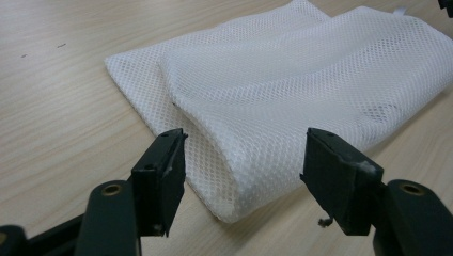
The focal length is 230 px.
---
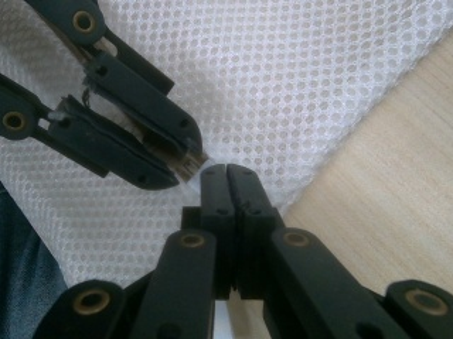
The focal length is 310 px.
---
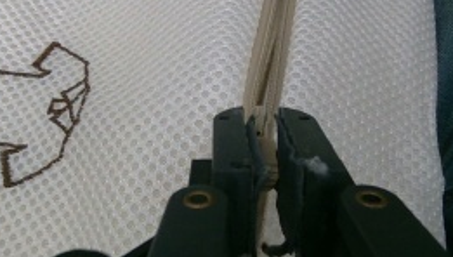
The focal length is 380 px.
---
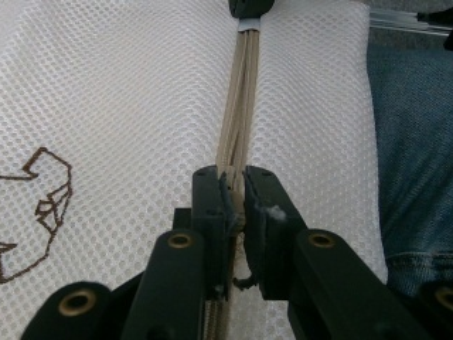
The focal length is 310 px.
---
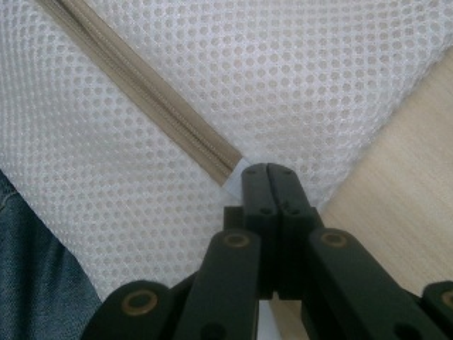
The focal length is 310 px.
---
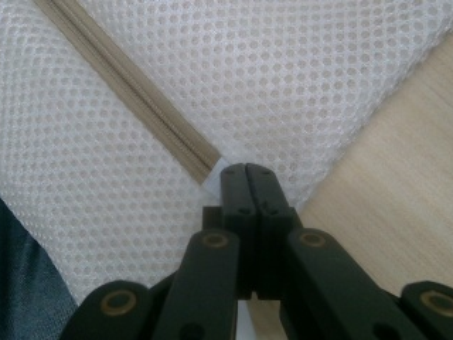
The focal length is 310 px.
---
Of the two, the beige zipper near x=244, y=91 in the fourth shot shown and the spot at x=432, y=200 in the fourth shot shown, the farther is the spot at x=432, y=200 in the fourth shot shown.
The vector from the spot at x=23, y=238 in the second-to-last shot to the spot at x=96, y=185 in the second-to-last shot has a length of 12.7 cm.
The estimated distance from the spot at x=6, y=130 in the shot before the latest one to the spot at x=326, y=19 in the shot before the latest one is 13.4 cm.
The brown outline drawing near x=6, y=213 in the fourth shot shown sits 13.4 cm from the camera.
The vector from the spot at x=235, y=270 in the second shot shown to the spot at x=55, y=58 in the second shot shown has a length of 11.1 cm.
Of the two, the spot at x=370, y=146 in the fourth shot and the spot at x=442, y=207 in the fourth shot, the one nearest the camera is the spot at x=370, y=146 in the fourth shot.
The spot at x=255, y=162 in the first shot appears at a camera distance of 13.6 cm.
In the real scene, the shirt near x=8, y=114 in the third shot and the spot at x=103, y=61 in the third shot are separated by 4.3 cm, point to point.
